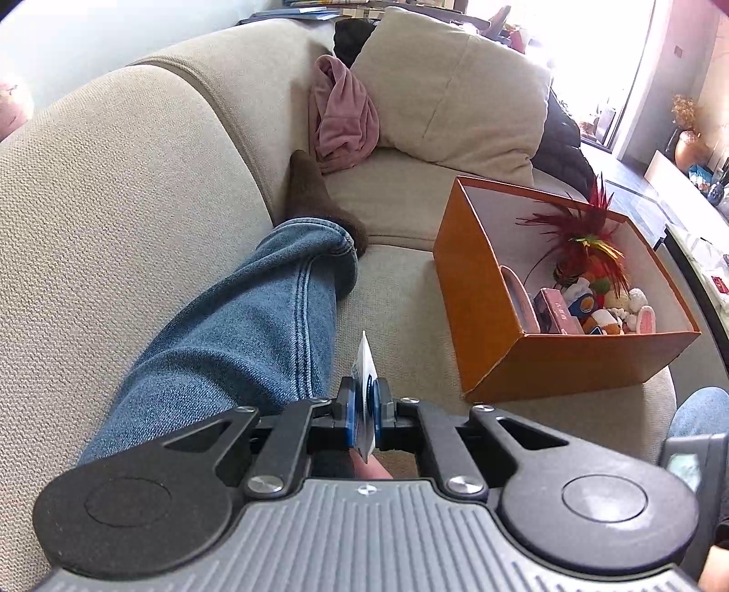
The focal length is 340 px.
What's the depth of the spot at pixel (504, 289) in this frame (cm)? 24.2 centimeters
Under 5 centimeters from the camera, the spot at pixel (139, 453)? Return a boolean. False
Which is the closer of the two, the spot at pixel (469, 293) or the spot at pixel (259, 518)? The spot at pixel (259, 518)
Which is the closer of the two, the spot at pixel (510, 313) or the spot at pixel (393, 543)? The spot at pixel (393, 543)
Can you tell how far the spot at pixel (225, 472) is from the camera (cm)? 6.6 centimeters
